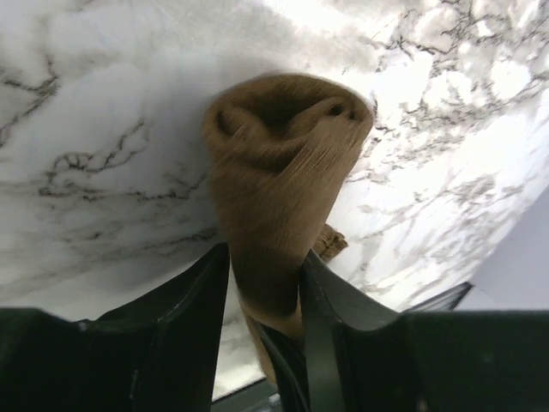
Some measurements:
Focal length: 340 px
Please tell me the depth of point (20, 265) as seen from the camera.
10.4 centimetres.

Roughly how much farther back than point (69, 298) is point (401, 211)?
13.4 centimetres.

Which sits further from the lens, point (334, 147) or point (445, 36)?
Point (445, 36).

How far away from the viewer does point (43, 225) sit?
10.0 centimetres.

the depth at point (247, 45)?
10.5 centimetres.

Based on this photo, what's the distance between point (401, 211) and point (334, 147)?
17.5 centimetres.

